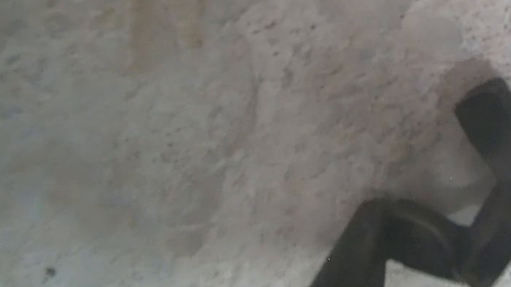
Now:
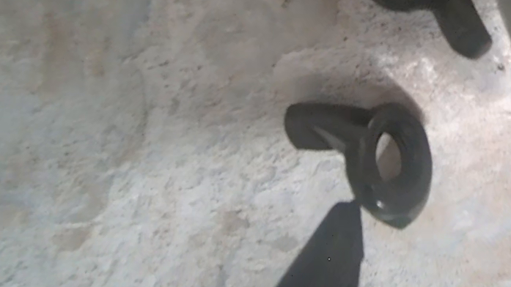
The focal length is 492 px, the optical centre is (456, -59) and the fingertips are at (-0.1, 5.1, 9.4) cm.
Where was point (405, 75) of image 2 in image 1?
out of view
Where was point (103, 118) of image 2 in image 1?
[207, 99]
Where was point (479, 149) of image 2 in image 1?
out of view
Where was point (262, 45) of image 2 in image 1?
out of view
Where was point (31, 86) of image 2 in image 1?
[122, 65]
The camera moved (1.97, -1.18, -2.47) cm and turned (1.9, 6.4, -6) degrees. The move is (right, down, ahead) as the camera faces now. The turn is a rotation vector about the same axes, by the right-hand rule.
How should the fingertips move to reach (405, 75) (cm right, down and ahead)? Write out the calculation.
Same point in image 1: out of view, so can't triangulate
Estimated depth ≈ 11.1 cm
Right of the camera ≈ -1.2 cm
Down from the camera ≈ 2.8 cm
From the fingertips = (right, down, depth) - fingertips = (-1.2, 2.8, 11.1) - (-0.1, 5.1, 9.4) = (-1.1, -2.3, 1.7) cm
Would the fingertips close on that exact spot? no
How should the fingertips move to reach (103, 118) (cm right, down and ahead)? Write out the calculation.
Same point in image 1: (207, 99)
Lens distortion: small, but non-square pixels can throw off triangulation
Estimated depth ≈ 10.3 cm
Right of the camera ≈ -7.4 cm
Down from the camera ≈ 3.5 cm
From the fingertips = (right, down, depth) - fingertips = (-7.4, 3.5, 10.3) - (-0.1, 5.1, 9.4) = (-7.3, -1.6, 0.9) cm
Would the fingertips close on that exact spot? no
